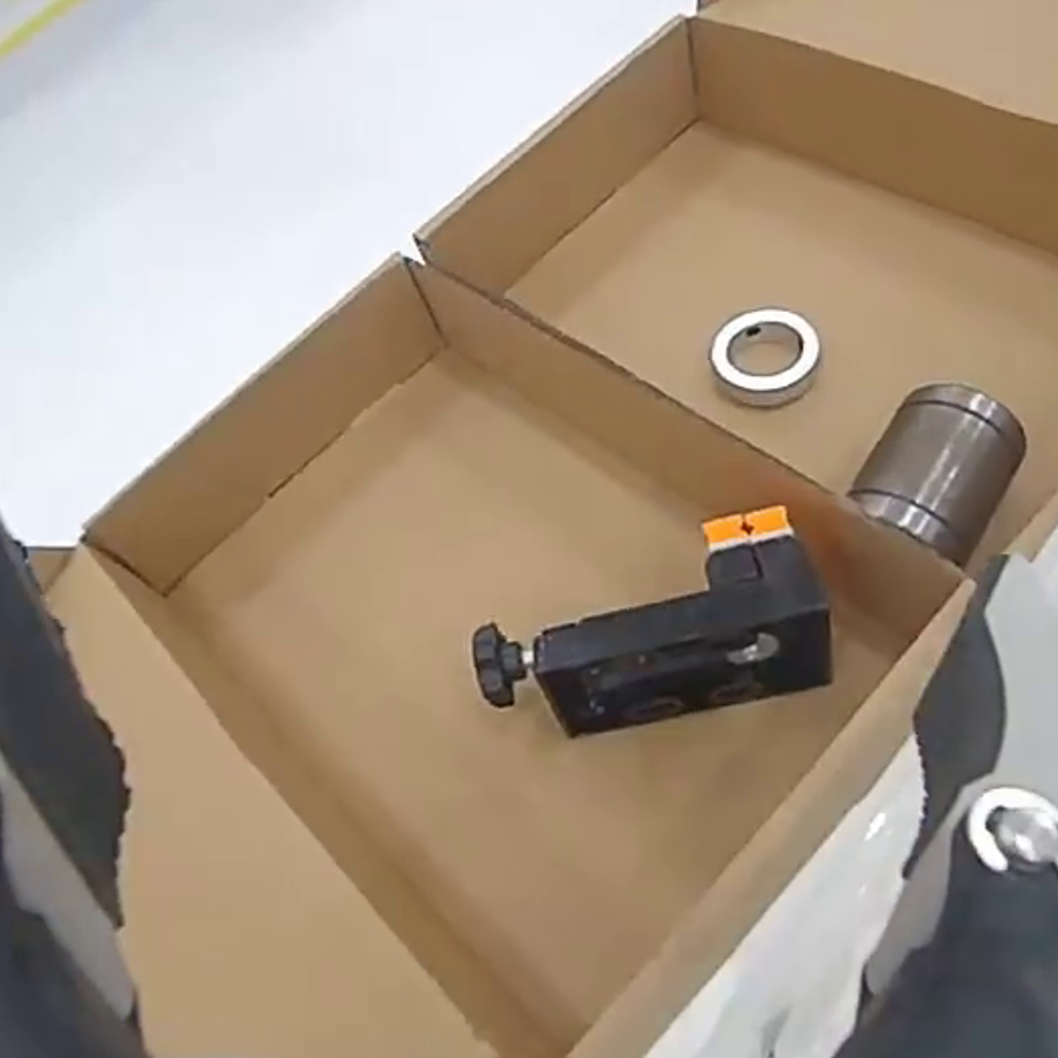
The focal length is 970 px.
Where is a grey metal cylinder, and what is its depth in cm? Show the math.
Position in the image: (947, 458)
Edge pixels: (884, 431), (1001, 495)
Size in the image = √((1001 − 884)² + (495 − 431)²) = 133 px
Physical size ≈ 4.8 cm
Depth = focal length × physical size / size in the image = 970 × 4.8 / 133 = 35.0 cm
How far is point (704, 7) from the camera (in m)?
0.525
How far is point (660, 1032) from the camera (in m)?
0.308
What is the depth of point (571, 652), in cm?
34.4
